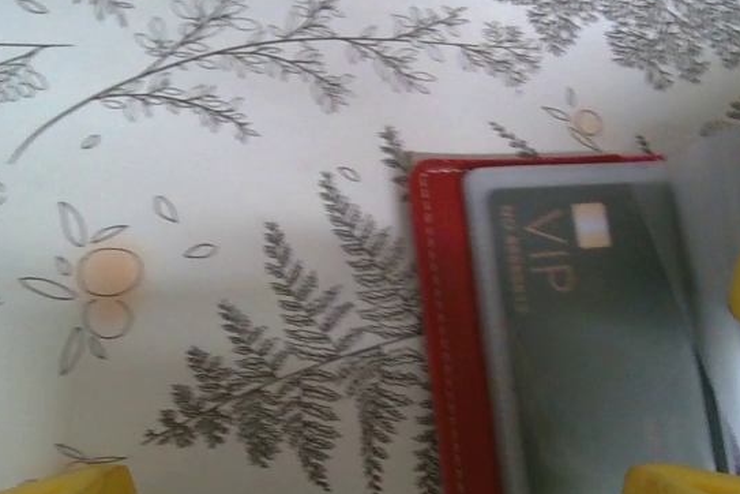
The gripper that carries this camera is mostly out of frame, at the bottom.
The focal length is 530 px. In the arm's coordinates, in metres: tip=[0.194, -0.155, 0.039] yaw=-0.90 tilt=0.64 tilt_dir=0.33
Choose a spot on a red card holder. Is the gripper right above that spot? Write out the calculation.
Red card holder: at (442, 373)
Going straight down, the gripper lands at: (369, 459)
Offset right in the image ≈ 0.016 m
Offset up in the image ≈ 0.019 m
Image right, in the arm's axes = (cos(yaw), sin(yaw)) = (cos(-0.90), sin(-0.90)) = (0.622, -0.783)
Image up, in the arm's axes = (-sin(yaw), cos(yaw)) = (0.783, 0.622)
Move = offset right * image right + offset up * image up = 0.016 * (0.622, -0.783) + 0.019 * (0.783, 0.622) = (0.025, -0.001) m
Target = tip + move = (0.194, -0.155) + (0.025, -0.001) = (0.219, -0.156) m
Length of the move = sqrt(0.025^2 + (-0.001)^2) = 0.025 m
Lined up (within 0.02 m)? 0.025 >= 0.02, so no
